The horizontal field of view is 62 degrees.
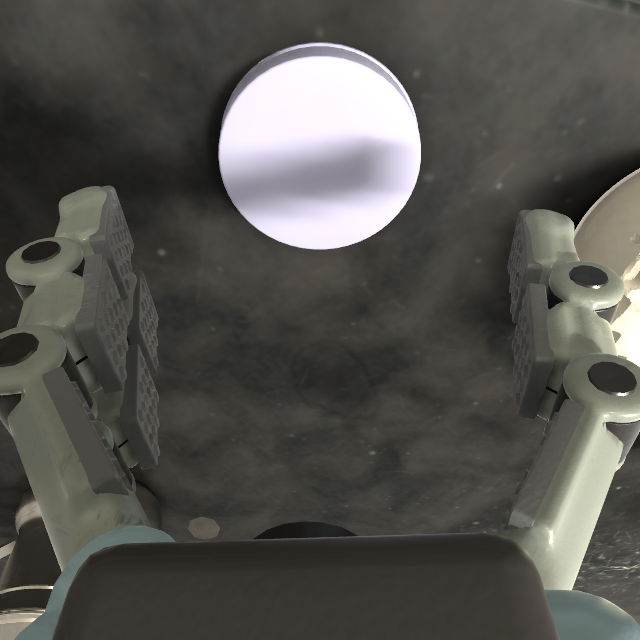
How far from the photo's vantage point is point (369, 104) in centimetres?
18.4

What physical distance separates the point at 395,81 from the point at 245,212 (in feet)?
0.241

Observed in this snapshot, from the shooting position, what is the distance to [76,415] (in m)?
0.078

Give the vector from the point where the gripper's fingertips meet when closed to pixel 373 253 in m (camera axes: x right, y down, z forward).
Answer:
(0.023, -0.012, 0.096)

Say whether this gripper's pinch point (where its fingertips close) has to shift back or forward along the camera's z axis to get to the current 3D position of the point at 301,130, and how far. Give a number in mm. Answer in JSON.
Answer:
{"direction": "forward", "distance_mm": 45}

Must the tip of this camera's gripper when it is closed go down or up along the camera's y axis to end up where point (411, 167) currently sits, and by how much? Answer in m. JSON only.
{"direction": "up", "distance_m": 0.039}

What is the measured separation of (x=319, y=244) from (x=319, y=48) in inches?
2.86

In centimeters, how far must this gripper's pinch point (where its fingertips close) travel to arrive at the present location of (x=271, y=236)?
7.8

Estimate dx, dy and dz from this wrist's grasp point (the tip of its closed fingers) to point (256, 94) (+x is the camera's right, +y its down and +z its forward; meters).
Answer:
(-0.022, -0.059, 0.036)

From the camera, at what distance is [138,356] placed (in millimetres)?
125

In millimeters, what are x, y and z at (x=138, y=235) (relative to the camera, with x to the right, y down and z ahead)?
(-80, -37, 234)

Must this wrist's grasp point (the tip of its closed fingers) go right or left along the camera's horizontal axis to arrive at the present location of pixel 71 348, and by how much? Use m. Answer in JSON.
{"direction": "left", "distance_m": 0.046}

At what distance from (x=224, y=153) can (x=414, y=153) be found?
0.228 ft

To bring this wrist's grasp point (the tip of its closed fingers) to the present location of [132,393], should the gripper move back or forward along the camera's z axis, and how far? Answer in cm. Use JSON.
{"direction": "back", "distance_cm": 2.9}

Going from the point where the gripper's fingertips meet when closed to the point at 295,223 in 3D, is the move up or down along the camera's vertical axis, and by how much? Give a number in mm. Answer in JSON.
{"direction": "up", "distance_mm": 21}

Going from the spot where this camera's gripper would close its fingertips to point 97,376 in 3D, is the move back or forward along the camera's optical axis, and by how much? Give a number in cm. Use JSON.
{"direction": "back", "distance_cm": 4.4}

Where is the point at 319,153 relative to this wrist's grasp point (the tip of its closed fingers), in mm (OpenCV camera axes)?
(-1, -43, 50)

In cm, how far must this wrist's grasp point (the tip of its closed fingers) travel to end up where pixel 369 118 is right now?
6.9

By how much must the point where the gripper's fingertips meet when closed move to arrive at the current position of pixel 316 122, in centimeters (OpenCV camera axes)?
(-0.2, -5.2, 4.3)

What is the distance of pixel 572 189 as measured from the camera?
8.70 inches
